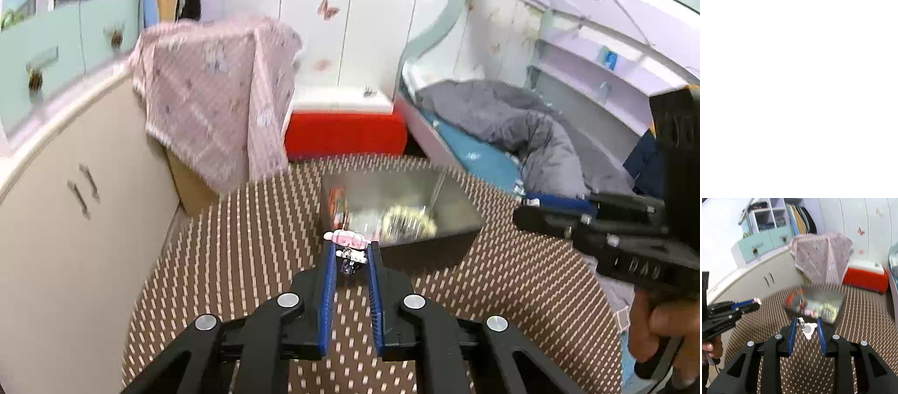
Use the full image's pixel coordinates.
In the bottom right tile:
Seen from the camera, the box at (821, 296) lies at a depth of 10.4in.
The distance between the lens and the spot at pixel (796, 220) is 36.3in.
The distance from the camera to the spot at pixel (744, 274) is 26.1in.
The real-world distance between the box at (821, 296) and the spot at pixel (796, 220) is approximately 47.2in.
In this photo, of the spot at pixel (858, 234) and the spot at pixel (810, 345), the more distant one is the spot at pixel (858, 234).
